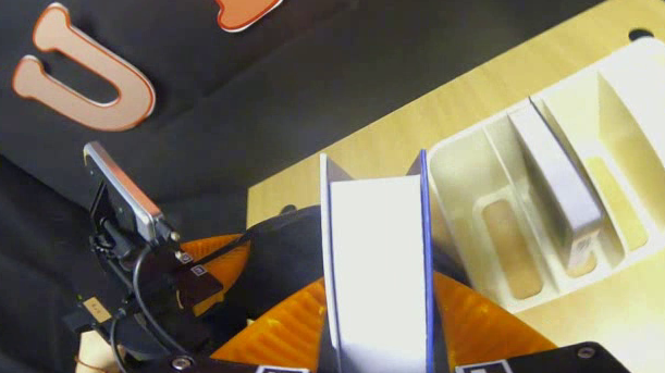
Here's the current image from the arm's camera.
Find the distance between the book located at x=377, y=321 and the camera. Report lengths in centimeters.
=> About 10.9cm
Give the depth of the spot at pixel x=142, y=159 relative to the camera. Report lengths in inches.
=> About 26.7in
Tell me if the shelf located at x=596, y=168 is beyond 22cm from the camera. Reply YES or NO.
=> YES
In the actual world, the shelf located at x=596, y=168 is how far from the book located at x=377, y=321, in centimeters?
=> About 48.8cm
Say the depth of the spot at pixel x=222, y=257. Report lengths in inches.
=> About 13.5in
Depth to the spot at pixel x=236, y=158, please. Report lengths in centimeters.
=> About 73.0cm
